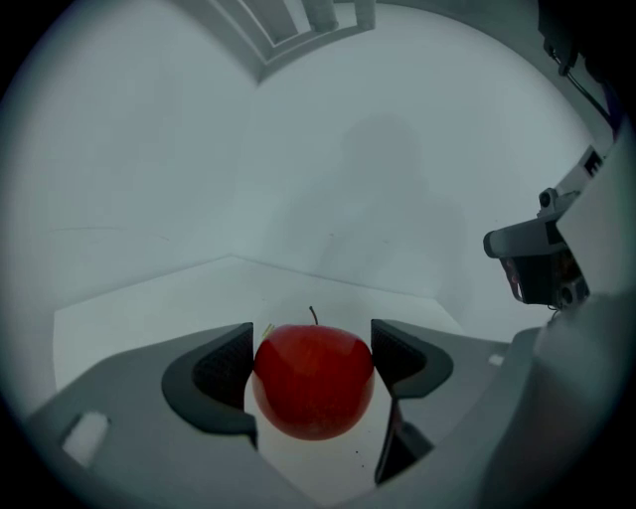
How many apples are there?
There is one apple.
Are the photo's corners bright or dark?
The corners are dark.
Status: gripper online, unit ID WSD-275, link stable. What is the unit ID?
WSD-275
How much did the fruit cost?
Can't tell from the photo.
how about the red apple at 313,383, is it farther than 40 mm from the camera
yes
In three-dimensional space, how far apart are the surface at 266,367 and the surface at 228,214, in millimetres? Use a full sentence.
In the real scene, the surface at 266,367 and the surface at 228,214 are separated by 621 mm, point to point.
